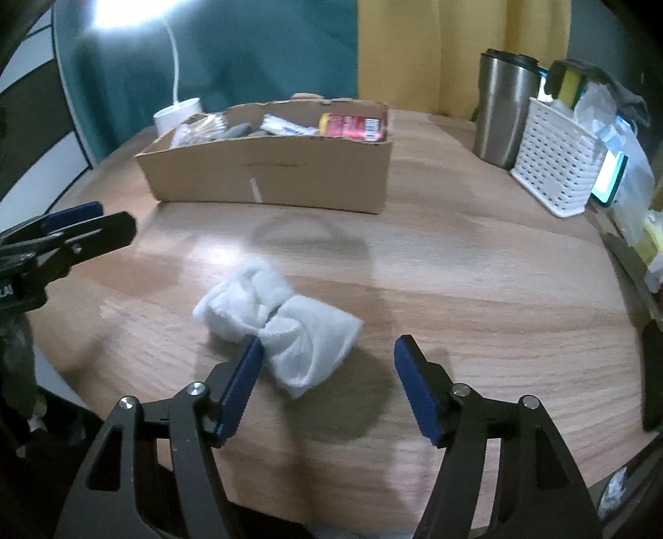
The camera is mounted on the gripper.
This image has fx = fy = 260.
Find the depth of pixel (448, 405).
6.8 cm
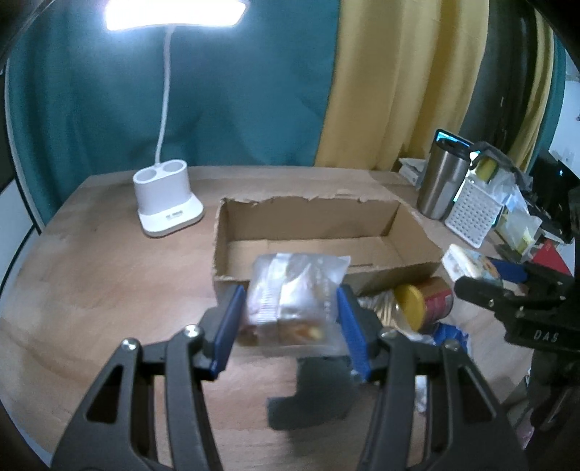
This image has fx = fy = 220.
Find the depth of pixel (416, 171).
50.2 cm
